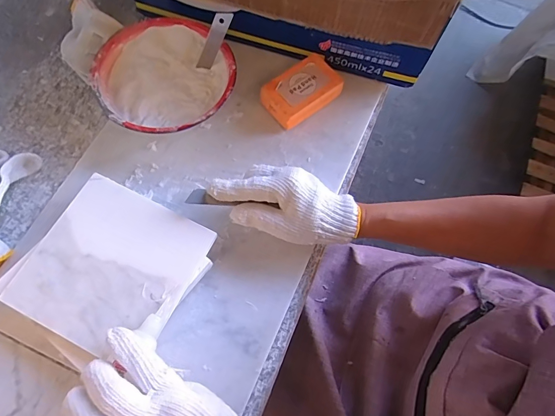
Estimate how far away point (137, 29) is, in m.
0.414
